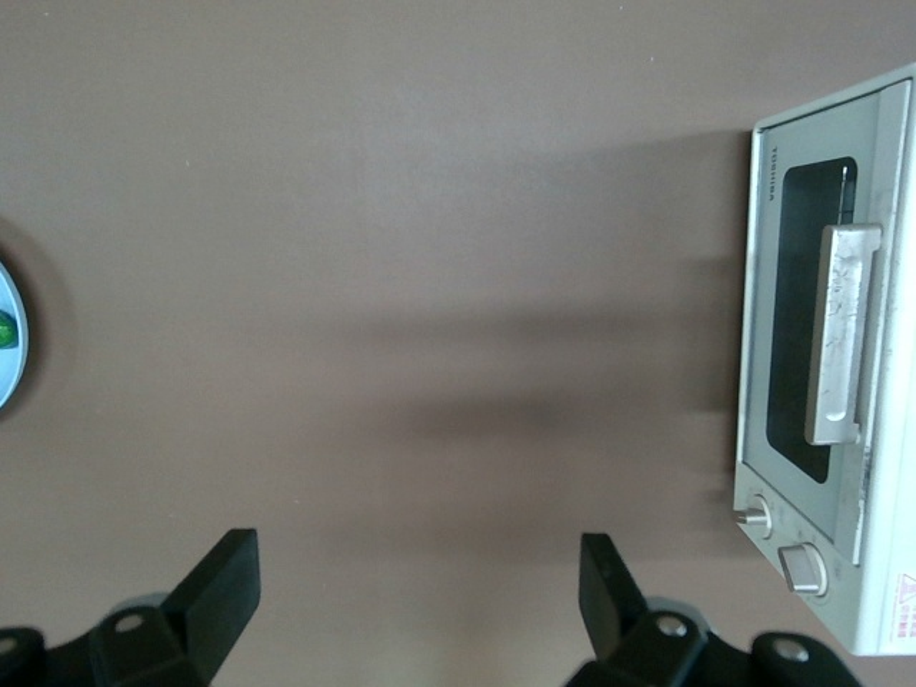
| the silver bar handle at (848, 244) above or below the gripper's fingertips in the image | above |
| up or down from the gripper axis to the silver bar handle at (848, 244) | up |
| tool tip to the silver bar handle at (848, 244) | 0.299m |
